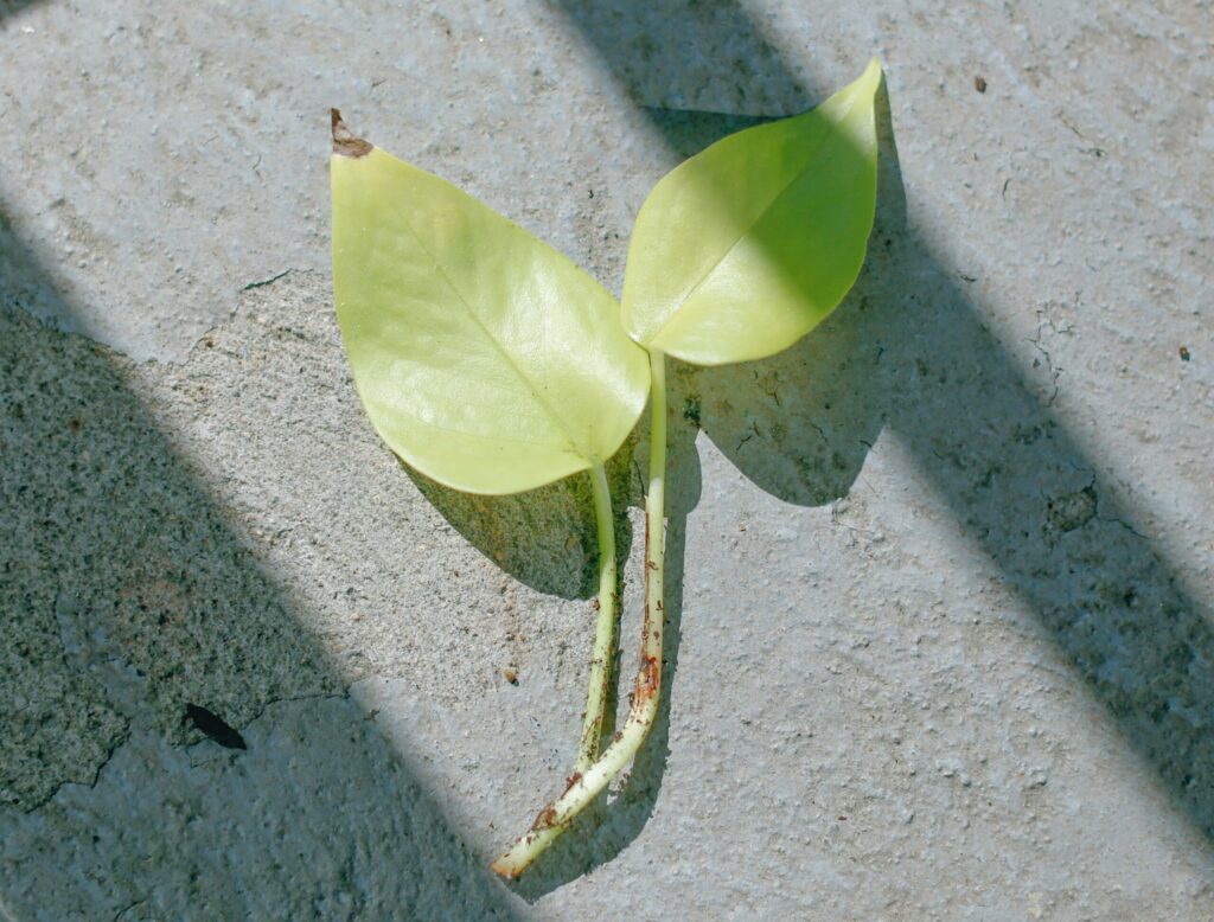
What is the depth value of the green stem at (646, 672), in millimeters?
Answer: 378
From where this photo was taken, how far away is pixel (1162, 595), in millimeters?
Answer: 384
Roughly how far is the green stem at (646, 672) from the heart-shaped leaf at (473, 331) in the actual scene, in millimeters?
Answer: 74
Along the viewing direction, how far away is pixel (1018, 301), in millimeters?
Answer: 389
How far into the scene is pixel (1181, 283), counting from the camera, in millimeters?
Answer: 388
